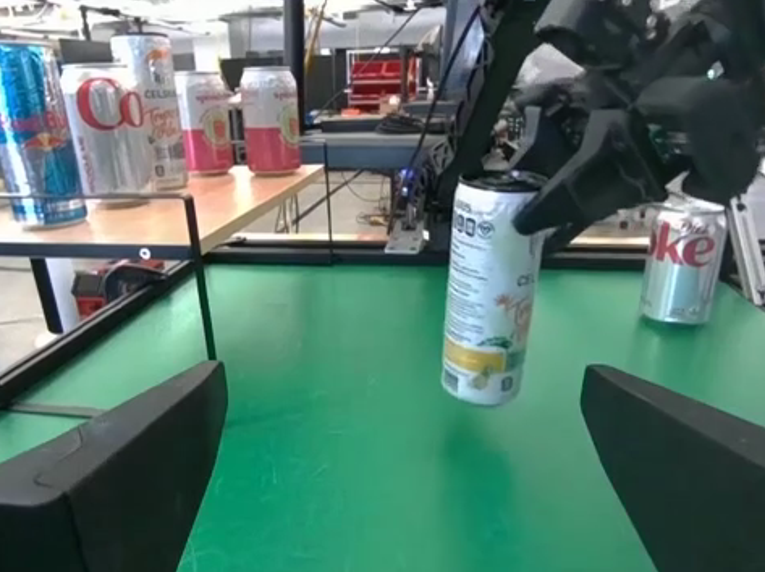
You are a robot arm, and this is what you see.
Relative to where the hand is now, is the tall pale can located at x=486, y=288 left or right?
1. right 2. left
1
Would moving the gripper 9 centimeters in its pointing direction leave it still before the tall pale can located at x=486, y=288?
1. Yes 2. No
1
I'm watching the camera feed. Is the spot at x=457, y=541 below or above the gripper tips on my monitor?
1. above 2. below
2
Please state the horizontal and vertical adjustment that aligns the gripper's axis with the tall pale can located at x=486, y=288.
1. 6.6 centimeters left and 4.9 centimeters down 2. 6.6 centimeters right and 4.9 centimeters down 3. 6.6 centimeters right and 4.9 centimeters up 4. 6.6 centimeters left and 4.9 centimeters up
2
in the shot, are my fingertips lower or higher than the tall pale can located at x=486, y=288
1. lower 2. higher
1
